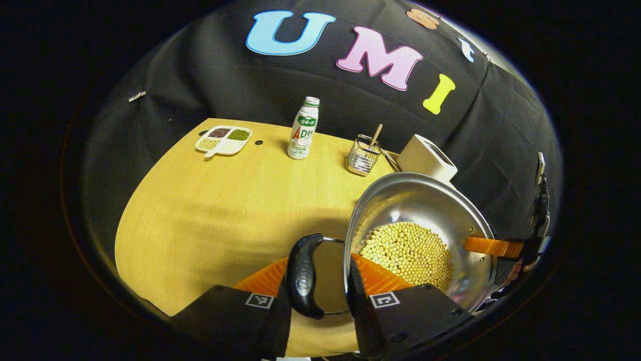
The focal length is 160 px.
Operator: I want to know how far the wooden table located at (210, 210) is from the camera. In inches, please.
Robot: 10.4 in
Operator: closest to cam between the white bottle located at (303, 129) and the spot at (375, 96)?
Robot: The white bottle located at (303, 129)
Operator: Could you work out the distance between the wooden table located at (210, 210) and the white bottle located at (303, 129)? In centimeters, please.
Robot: 31.1 cm
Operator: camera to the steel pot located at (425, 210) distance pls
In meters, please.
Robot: 0.229 m
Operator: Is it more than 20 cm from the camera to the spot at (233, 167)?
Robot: Yes
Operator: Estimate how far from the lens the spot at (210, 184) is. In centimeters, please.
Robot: 30.8 cm
